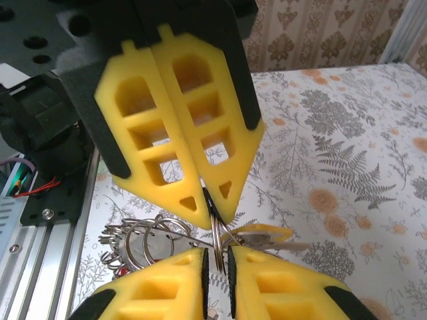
For this image, determine the depth of the spot at pixel (403, 131).
a: 46.8 centimeters
b: 22.6 centimeters
c: 5.2 centimeters
d: 10.9 centimeters

a

Next: the spot at pixel (323, 144) or the spot at pixel (333, 248), which is closer to the camera?
a: the spot at pixel (333, 248)
b: the spot at pixel (323, 144)

a

Tell me how far into the scene the spot at pixel (358, 246) sits, measured from the camera.
a: 96.0 centimeters
b: 32.0 centimeters
c: 55.4 centimeters

b

How far is the spot at pixel (403, 131) from the spot at pixel (95, 263)?
a: 54.0 centimeters
b: 29.1 centimeters

a

How far is the spot at pixel (358, 246) to the spot at pixel (90, 291)?
a: 61.3 centimeters
b: 31.9 centimeters

b

which is nearer, the spot at pixel (95, 263) or the spot at pixel (387, 102)
a: the spot at pixel (387, 102)
b: the spot at pixel (95, 263)

b

Estimate the camera's range to the spot at pixel (90, 291).
a: 10.0 centimeters
b: 28.3 centimeters
c: 16.8 centimeters
d: 47.5 centimeters

b

